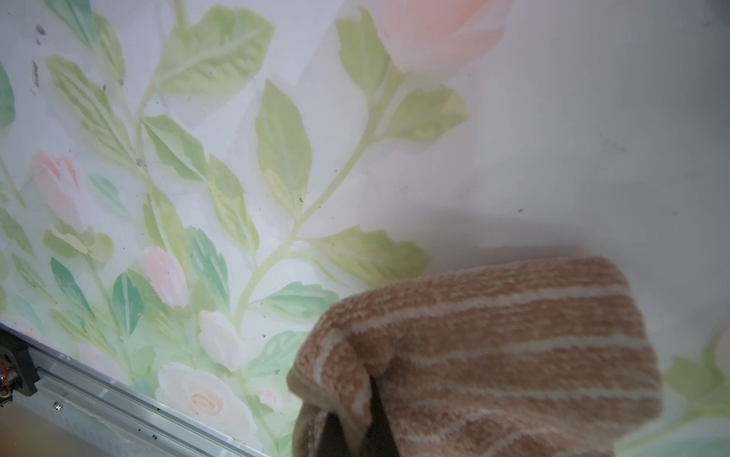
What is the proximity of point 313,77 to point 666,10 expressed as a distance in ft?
0.337

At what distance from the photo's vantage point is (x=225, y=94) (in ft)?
0.360

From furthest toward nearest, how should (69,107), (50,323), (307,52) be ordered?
(50,323) → (69,107) → (307,52)

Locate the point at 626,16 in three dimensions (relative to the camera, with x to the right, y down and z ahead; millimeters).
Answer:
(72, -54, 76)

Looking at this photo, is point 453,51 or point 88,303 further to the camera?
point 88,303

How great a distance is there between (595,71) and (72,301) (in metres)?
0.329

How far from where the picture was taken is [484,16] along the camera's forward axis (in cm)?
8.2

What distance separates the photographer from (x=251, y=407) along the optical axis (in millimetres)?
182

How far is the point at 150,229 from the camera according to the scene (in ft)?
0.484

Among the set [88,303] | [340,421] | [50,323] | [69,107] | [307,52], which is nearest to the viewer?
[340,421]

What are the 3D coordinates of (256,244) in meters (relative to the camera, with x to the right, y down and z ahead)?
(-0.056, 0.008, 0.133)

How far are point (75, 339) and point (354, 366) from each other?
27.8 cm

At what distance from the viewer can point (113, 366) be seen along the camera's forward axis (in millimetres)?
210

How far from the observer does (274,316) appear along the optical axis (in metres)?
0.147

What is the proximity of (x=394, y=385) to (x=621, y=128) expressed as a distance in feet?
0.346

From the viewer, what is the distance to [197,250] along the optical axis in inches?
5.67

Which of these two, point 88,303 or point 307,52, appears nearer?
point 307,52

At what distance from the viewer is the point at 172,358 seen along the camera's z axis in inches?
7.30

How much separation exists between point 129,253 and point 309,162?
139mm

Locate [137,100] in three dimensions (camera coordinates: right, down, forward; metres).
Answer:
(-0.107, -0.056, 0.121)

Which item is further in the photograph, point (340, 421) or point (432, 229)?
point (432, 229)

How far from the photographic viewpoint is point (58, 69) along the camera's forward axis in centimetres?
12.4

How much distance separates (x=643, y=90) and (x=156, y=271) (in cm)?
23.3
